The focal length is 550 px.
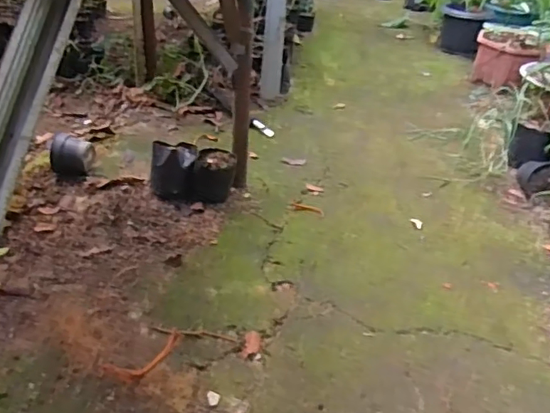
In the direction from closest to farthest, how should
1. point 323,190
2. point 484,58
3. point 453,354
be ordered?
point 453,354 → point 323,190 → point 484,58

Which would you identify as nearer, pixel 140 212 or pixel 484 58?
pixel 140 212

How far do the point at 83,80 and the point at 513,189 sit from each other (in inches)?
67.28

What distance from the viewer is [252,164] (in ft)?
5.658

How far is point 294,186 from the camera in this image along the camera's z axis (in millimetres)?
1657

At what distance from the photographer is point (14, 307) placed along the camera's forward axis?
1.110 meters

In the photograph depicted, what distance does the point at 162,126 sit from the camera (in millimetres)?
1882

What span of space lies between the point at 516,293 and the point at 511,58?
1.375 meters

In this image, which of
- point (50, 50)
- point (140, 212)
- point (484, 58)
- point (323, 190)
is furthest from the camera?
point (484, 58)

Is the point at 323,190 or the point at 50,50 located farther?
the point at 323,190

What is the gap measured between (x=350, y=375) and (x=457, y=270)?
0.457m

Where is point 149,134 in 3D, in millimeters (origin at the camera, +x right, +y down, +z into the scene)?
(-426, -245, 1810)

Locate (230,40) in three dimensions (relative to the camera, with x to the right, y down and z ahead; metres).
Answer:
(-0.115, -0.420, 1.362)

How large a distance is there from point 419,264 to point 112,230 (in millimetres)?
773

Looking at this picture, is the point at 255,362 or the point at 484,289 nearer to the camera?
the point at 255,362

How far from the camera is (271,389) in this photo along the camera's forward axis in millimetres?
1031

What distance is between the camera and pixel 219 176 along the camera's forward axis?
1.488 metres

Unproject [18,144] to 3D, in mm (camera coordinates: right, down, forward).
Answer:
(-246, -59, 498)

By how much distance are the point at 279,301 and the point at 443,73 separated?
1802 mm

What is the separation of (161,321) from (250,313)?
0.193m

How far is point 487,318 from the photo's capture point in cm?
126.2

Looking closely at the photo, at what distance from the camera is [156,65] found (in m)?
2.083

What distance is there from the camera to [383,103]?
2.204 meters
